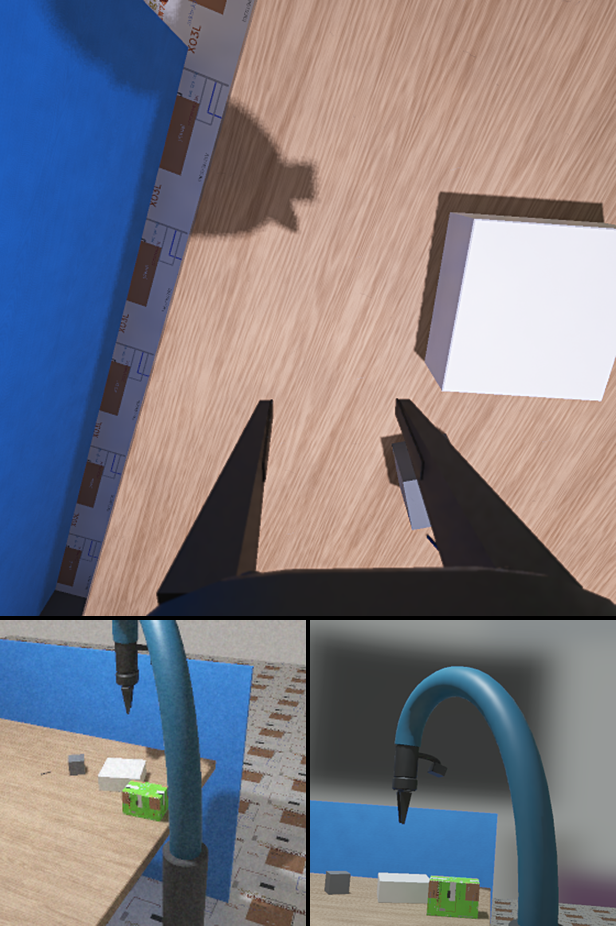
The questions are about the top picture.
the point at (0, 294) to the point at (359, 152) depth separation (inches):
13.7
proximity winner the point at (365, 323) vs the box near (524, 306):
box near (524, 306)
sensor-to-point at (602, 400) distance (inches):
11.9
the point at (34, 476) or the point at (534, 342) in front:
point at (534, 342)
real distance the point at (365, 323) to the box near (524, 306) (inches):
3.8
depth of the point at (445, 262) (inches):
10.3
